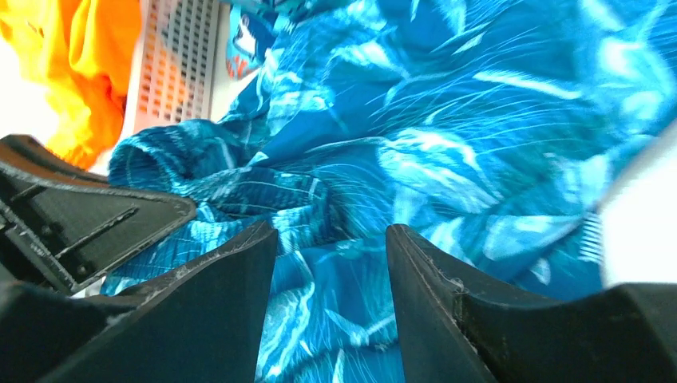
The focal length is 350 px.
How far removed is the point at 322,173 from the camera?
0.248 meters

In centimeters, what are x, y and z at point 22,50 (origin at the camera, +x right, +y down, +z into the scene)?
(-38.9, -17.3, 42.3)

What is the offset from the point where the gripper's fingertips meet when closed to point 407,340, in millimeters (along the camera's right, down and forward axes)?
(27, 32, -35)

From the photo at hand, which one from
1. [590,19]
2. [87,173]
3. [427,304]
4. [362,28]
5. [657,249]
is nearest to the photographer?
[427,304]

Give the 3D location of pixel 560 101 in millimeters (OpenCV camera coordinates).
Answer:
(123, -48, 187)

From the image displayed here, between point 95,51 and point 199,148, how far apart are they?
15.7 centimetres

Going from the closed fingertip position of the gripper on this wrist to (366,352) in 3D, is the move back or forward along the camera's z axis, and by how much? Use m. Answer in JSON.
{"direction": "forward", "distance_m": 0.035}

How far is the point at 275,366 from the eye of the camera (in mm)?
204

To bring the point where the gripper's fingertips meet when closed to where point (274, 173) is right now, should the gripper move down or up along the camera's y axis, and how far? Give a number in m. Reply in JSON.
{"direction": "up", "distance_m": 0.030}

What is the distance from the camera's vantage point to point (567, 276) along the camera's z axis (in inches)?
6.72

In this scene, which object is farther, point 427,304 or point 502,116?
point 502,116

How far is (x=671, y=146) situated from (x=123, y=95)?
40.4cm

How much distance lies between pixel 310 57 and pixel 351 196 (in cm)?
13.2

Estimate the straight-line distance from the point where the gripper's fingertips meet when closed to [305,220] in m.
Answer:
0.091

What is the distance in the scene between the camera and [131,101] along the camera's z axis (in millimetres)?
322

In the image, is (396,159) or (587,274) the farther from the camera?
(396,159)

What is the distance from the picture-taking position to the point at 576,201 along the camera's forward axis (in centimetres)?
17.5

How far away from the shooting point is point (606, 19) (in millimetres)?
186

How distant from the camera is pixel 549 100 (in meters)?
0.188

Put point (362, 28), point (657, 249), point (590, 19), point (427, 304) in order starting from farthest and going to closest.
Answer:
1. point (362, 28)
2. point (590, 19)
3. point (657, 249)
4. point (427, 304)

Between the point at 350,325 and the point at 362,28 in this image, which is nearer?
the point at 350,325

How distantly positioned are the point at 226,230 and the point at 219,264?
0.135 meters

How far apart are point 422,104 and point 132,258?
209 millimetres

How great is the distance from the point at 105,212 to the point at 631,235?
11.31 inches

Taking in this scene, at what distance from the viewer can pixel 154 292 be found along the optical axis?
0.073 metres

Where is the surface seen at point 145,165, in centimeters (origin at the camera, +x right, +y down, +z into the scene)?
(-12.2, -1.5, 21.9)

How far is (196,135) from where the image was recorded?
22.9 cm
